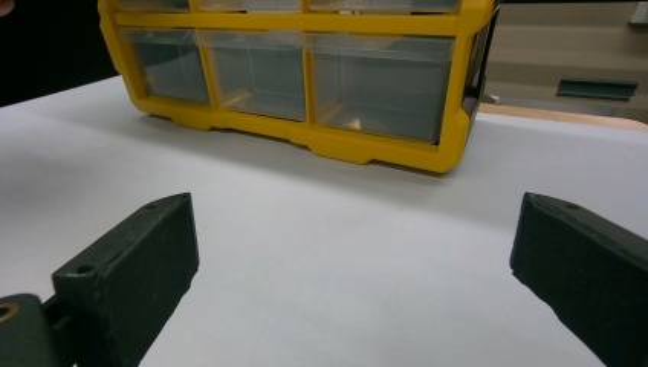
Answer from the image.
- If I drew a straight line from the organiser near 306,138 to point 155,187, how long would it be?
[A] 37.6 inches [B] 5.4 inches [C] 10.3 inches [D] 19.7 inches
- B
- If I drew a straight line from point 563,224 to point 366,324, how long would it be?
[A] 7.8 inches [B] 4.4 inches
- B
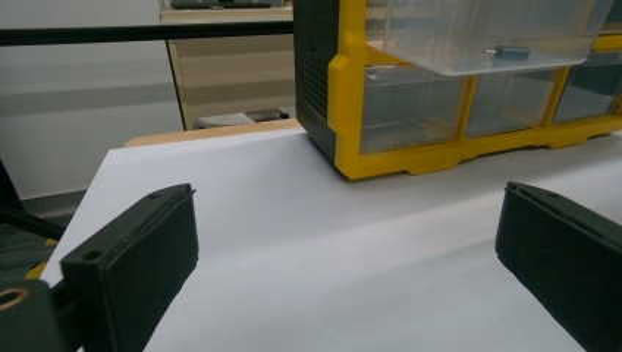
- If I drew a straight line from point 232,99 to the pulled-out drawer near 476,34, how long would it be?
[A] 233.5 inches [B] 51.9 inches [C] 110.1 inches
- B
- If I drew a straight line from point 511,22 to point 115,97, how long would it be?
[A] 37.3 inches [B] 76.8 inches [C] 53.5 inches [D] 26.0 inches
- C
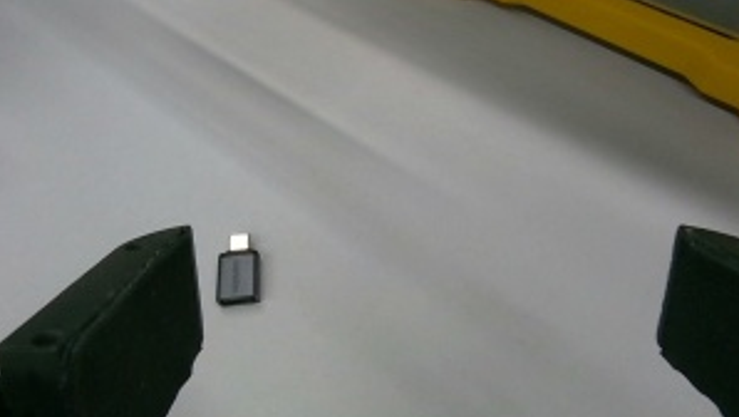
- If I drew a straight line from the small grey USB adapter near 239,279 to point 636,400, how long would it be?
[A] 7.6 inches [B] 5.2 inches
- B
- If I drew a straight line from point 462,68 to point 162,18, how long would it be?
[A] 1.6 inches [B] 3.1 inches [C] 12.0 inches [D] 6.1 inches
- D
